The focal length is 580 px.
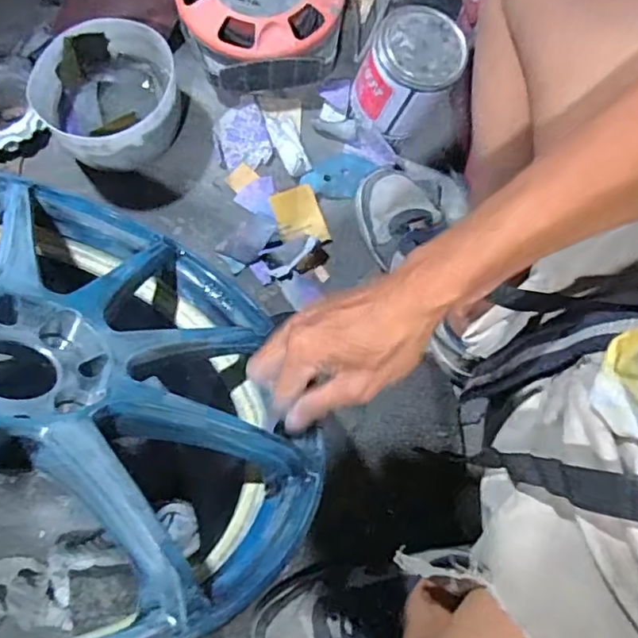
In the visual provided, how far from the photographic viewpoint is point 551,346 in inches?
16.77

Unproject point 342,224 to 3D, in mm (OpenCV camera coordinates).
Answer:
(28, -116, 715)

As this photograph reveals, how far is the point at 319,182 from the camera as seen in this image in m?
0.71

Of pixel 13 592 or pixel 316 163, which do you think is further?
pixel 316 163

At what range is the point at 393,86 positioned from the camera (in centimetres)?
64.7

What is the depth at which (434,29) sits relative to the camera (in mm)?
639

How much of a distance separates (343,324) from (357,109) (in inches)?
16.63

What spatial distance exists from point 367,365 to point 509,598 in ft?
0.54

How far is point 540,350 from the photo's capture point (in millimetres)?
436

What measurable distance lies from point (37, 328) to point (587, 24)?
0.43m

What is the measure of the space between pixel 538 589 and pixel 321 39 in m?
0.59

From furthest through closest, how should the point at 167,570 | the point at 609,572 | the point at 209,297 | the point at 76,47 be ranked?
1. the point at 76,47
2. the point at 209,297
3. the point at 609,572
4. the point at 167,570

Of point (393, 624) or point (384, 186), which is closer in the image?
point (393, 624)

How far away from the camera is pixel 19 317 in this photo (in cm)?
42.3

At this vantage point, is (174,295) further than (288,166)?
No

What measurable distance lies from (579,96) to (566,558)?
0.987 ft

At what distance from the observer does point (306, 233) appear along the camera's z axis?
27.61 inches

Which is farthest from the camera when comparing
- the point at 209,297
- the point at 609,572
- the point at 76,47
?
the point at 76,47

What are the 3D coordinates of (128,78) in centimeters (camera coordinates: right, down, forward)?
(-23.2, -29.4, 69.3)

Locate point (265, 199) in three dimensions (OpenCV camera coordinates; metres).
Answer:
(-0.065, -0.145, 0.704)

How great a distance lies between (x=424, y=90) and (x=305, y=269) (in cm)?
23.8

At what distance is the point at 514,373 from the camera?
1.514 feet

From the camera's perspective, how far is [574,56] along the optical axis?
39.0cm
